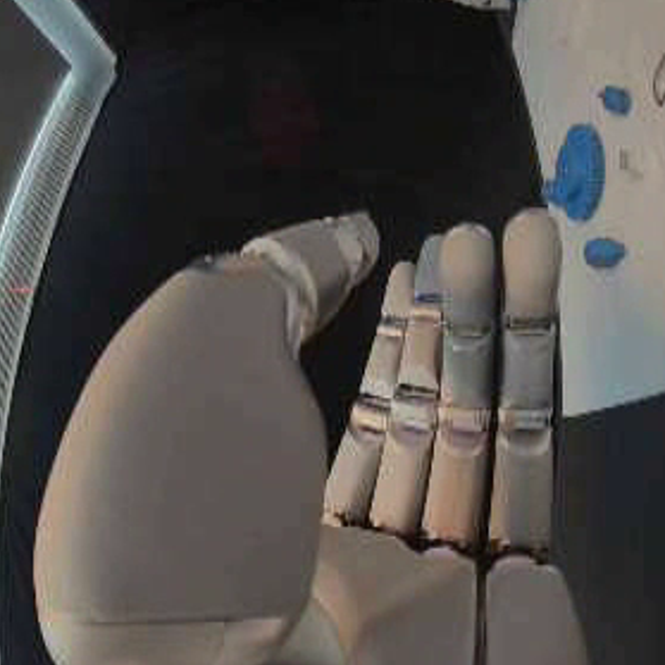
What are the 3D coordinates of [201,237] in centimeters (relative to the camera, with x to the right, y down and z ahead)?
(-37.1, -22.0, 85.5)

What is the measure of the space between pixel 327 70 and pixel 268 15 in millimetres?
418

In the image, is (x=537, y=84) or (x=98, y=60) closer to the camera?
(x=537, y=84)

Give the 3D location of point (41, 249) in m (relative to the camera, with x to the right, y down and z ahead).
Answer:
(-1.258, -0.299, 1.030)

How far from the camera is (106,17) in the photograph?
107.4 cm

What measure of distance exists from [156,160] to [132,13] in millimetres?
838

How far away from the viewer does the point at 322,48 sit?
2.885 ft

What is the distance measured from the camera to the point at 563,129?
0.762 ft

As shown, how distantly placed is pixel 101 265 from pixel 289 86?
0.810m

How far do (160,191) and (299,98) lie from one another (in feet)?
1.674

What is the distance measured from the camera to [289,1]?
0.972 metres

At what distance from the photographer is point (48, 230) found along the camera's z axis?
1.055 meters

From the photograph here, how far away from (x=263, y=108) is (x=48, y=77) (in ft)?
3.879

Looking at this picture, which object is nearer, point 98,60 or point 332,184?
point 332,184

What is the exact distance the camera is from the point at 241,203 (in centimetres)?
84.2

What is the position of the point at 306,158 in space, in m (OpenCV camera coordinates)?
(-0.066, -0.375, 0.818)

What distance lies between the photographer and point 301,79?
2.873ft

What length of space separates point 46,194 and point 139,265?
0.750 m

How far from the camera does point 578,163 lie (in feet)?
0.627

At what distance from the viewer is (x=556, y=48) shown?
21.4 centimetres

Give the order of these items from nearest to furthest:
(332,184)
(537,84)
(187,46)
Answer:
(537,84) < (332,184) < (187,46)

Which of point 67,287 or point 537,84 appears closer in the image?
point 537,84

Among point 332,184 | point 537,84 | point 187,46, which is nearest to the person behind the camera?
point 537,84
